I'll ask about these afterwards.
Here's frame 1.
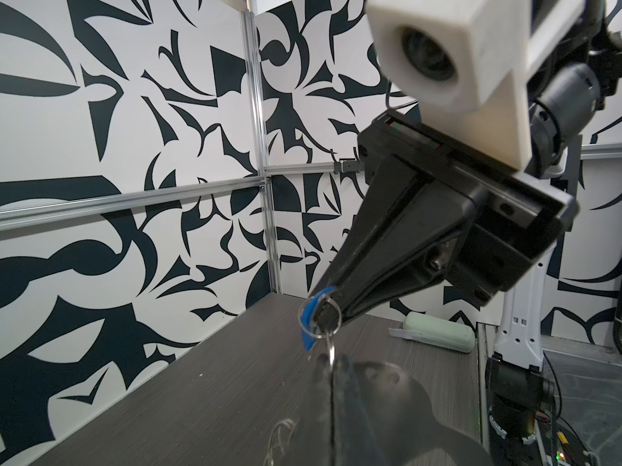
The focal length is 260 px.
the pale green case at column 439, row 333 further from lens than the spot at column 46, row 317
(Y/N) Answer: Y
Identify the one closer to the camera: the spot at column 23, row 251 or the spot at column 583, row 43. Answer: The spot at column 583, row 43 is in front.
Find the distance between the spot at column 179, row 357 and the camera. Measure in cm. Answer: About 77.6 centimeters from the camera.
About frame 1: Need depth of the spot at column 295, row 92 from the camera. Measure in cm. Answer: Depth: 86.6 centimeters.
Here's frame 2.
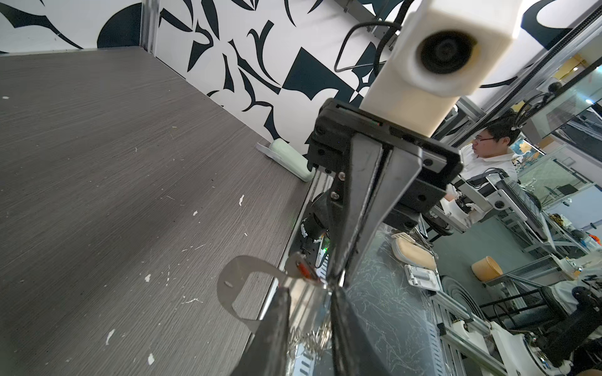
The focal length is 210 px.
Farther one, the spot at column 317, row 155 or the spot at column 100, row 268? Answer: The spot at column 100, row 268, I'd say.
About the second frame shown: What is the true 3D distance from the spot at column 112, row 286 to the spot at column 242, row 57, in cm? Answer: About 66.3 centimeters.
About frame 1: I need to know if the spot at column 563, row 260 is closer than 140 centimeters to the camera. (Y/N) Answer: Y
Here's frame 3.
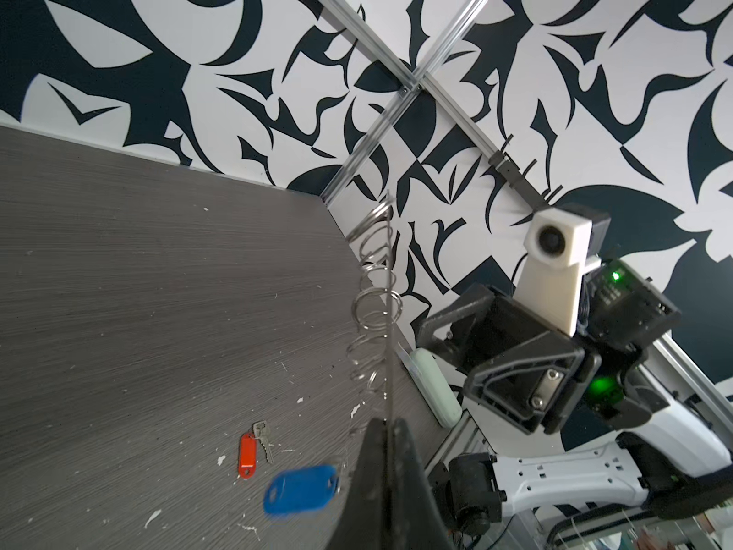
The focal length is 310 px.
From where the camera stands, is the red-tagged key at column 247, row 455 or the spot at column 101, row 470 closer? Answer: Going with the spot at column 101, row 470.
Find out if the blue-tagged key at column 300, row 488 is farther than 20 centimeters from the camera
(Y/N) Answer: Y
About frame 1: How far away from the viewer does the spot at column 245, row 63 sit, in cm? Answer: Roughly 90.7 centimeters.
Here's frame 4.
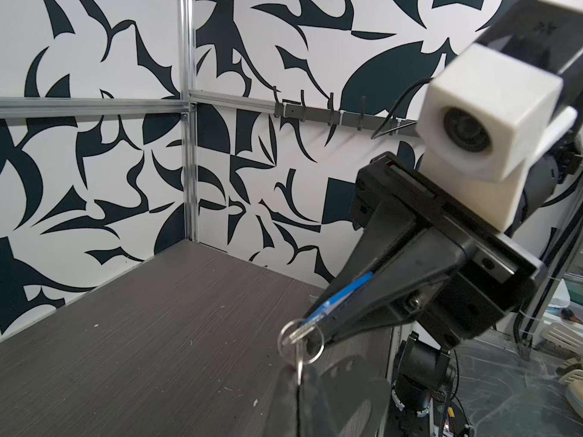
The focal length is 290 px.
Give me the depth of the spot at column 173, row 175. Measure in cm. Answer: That's 94.2 centimeters.
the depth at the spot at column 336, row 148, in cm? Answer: Around 77.4 centimeters.
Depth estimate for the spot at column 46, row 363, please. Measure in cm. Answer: I'd estimate 54.6 centimeters.
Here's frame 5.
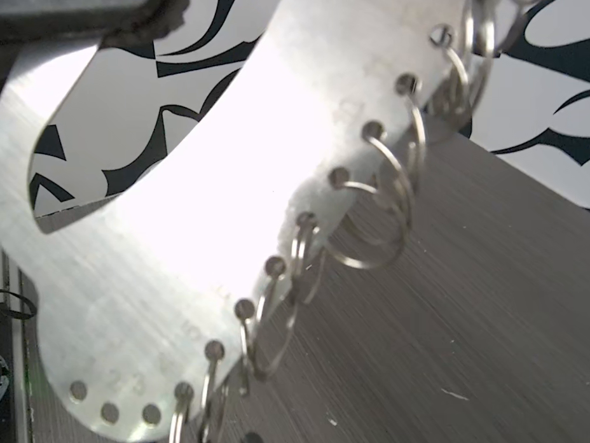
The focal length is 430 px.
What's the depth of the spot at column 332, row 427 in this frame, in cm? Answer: 40.0 centimeters.
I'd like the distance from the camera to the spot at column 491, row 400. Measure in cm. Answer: About 43.9 centimeters from the camera.
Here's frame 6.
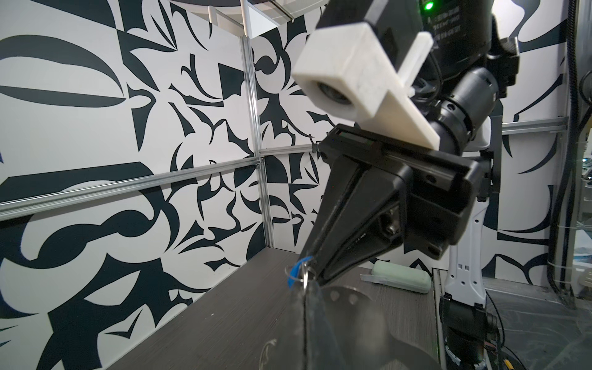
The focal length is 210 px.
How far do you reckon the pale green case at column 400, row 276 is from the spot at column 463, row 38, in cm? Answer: I get 68.6 centimeters.
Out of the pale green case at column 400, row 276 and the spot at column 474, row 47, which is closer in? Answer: The spot at column 474, row 47 is closer to the camera.
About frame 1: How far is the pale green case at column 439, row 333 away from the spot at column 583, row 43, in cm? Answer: I'd say 66.4 centimeters.
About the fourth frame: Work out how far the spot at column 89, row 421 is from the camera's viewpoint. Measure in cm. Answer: Close to 46.1 centimeters.
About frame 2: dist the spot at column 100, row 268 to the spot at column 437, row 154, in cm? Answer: It's about 45.7 centimeters.
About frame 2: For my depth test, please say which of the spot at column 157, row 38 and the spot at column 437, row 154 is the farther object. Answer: It's the spot at column 157, row 38.
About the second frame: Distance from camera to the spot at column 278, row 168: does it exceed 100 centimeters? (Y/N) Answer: N
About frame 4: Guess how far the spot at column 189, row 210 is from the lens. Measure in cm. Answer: I'd estimate 102.3 centimeters.
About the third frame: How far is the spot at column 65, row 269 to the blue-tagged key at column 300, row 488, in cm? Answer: I'd say 39.3 centimeters.
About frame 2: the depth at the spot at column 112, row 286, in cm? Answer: 31.0 centimeters or so.
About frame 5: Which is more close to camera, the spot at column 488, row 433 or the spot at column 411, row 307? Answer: That would be the spot at column 488, row 433.
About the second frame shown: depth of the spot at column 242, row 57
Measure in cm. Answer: That's 70.3 centimeters.
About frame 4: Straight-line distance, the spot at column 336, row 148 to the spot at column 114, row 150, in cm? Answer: 57.2 centimeters or so.
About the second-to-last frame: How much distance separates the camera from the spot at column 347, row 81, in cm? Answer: Maybe 10.1 centimeters.
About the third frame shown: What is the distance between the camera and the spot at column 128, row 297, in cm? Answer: Close to 43.0 centimeters.
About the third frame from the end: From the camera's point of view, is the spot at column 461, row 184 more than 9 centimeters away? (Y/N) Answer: Y
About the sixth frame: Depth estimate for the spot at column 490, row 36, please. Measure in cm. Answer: Roughly 13.6 centimeters from the viewpoint.
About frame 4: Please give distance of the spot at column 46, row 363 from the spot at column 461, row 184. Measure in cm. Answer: It comes to 72.6 centimeters.
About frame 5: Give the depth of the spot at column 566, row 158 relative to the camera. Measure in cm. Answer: I'd estimate 69.2 centimeters.
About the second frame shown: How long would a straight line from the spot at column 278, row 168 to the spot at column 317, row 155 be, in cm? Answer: Best guess: 53.6 centimeters.
